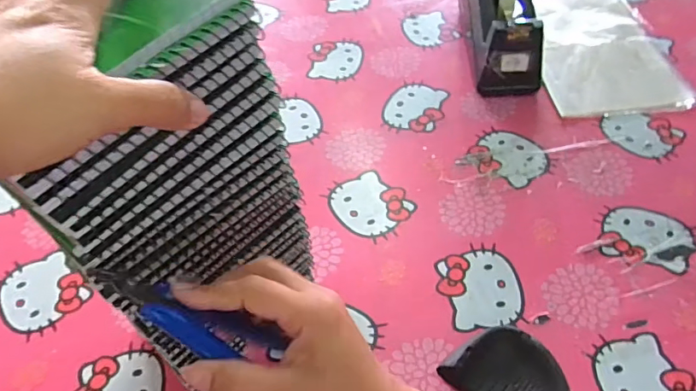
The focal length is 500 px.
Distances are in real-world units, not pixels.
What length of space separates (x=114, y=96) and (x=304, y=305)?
13.1 cm

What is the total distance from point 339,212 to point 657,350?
0.314 metres

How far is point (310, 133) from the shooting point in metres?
0.587

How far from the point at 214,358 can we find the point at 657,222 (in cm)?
43.1

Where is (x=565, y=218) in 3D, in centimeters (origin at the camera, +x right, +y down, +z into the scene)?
(21.8, 2.3, 48.0)

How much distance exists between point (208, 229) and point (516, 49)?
0.407 metres

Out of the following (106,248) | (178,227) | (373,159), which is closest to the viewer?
(106,248)

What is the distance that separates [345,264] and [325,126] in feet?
0.617

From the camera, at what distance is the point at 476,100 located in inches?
23.45

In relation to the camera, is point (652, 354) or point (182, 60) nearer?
point (182, 60)

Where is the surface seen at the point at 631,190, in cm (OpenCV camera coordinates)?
(29.8, -0.5, 49.7)

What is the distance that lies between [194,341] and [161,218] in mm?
66

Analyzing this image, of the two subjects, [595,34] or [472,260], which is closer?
[472,260]

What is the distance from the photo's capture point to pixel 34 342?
461mm

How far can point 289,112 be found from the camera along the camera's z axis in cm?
60.8

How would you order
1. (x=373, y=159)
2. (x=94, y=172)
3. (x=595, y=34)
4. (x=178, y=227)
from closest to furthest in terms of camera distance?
(x=94, y=172)
(x=178, y=227)
(x=373, y=159)
(x=595, y=34)

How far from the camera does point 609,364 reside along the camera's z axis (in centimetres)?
39.1

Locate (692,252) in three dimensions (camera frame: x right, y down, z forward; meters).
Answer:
(0.326, 0.054, 0.443)

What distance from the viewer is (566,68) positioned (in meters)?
0.613

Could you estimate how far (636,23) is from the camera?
2.171 feet

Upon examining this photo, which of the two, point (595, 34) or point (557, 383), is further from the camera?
point (595, 34)

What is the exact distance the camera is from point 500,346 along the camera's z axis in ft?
1.305

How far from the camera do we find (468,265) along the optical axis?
46.1 centimetres
